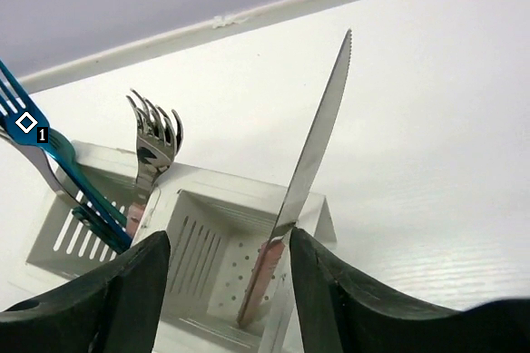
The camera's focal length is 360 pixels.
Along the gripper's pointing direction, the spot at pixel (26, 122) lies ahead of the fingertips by 9.3cm.
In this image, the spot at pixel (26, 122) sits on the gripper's left.
